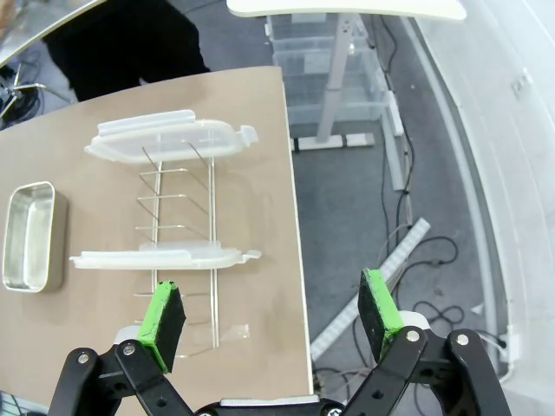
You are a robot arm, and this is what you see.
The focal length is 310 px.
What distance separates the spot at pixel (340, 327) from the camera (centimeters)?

124.8

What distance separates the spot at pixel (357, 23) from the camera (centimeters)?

154.0

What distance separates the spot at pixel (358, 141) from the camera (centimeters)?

145.7

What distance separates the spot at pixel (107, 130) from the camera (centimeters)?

31.2

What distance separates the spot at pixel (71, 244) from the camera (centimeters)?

45.6

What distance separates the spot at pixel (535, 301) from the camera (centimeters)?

92.9

